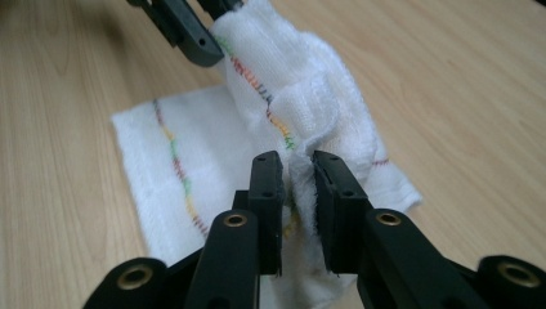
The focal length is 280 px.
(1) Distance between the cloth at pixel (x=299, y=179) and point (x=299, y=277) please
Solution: 3.6 centimetres
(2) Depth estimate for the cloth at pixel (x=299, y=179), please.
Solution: 9.3 centimetres
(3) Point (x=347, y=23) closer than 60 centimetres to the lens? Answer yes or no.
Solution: yes
